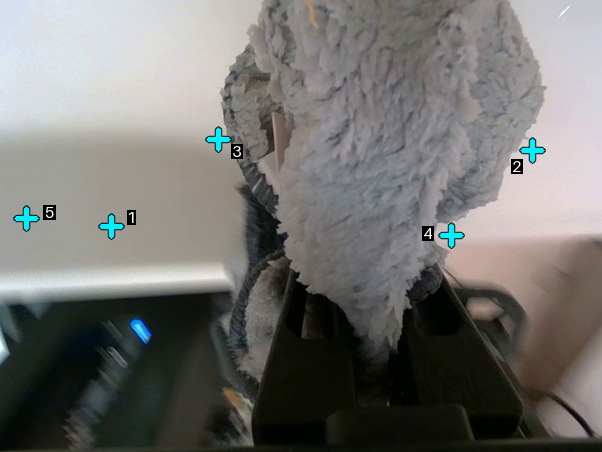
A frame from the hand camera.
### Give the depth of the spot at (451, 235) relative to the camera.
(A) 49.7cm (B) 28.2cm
(B)

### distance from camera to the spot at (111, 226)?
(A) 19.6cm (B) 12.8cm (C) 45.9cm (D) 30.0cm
(D)

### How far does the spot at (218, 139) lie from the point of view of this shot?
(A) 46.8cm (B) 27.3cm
(B)

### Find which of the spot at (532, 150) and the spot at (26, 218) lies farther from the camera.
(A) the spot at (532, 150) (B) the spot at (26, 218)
(B)

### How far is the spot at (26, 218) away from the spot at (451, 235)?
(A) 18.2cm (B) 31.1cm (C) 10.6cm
(B)

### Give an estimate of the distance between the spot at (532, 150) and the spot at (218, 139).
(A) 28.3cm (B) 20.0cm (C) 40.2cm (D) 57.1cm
(B)

